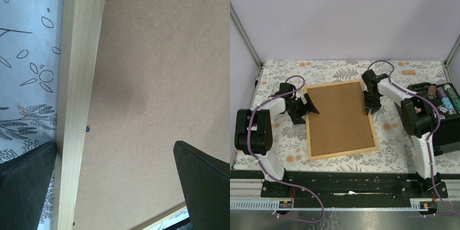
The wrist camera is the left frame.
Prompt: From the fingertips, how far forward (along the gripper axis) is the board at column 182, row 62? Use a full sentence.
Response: To be level with the board at column 182, row 62, the gripper must still advance 2.3 in.

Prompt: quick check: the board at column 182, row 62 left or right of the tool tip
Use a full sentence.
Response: In this image, the board at column 182, row 62 sits on the gripper's right.

